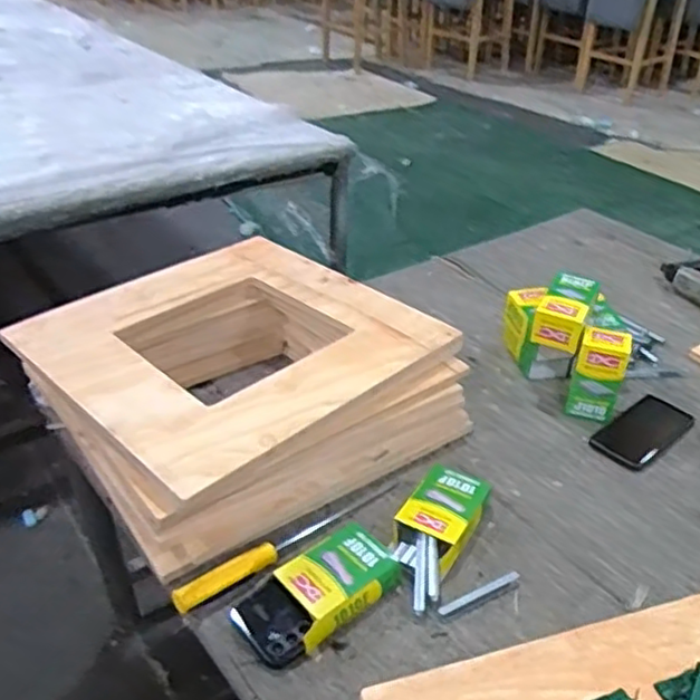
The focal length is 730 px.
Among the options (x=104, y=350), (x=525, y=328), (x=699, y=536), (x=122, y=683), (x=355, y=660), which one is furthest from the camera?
(x=122, y=683)

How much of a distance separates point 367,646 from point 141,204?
1.041 m

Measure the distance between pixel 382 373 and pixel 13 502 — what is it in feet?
3.573

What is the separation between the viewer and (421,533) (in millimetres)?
785

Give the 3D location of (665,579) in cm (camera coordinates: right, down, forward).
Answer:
(34.4, 25.0, 76.5)

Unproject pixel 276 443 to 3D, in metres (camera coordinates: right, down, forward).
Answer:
(-0.078, 0.100, 0.781)

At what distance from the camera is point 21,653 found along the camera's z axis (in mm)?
1282

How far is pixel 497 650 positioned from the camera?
67.7cm

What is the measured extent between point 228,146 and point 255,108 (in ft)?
0.884

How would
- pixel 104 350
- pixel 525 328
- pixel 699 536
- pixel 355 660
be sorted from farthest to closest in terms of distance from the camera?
pixel 525 328 > pixel 104 350 > pixel 699 536 > pixel 355 660

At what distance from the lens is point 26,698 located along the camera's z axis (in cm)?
119.9

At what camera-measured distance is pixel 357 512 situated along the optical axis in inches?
33.16

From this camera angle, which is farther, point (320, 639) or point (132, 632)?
point (132, 632)

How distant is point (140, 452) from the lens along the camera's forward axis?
74.4 centimetres

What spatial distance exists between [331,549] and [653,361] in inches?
24.97

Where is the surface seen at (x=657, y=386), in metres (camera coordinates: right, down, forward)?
(0.458, 0.055, 1.067)

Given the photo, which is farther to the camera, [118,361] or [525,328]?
[525,328]

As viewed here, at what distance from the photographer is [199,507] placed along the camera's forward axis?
74.2 cm

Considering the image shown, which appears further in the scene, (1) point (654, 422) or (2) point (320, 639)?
(1) point (654, 422)

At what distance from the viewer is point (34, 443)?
1708 mm

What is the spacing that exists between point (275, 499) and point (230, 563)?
0.090 metres

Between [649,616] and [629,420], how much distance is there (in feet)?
1.090

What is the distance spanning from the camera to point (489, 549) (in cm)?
79.9
